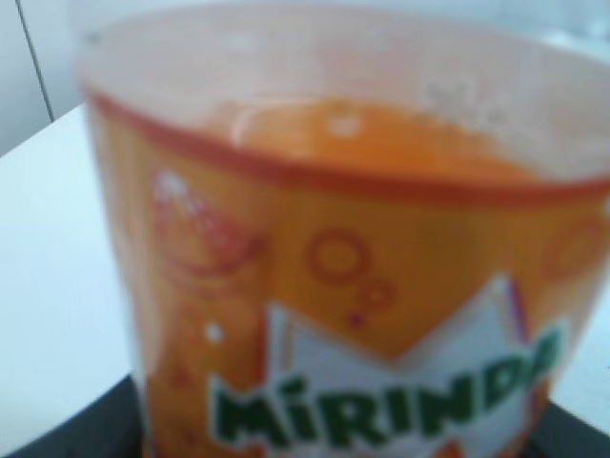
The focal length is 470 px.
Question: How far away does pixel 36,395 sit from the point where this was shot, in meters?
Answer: 0.187

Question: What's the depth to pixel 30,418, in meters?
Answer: 0.180

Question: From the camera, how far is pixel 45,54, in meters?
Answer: 0.382

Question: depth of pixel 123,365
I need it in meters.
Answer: 0.198

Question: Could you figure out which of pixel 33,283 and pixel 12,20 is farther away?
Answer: pixel 12,20

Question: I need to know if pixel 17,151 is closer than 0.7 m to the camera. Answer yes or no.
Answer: yes

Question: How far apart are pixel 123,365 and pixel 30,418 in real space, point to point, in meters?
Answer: 0.037

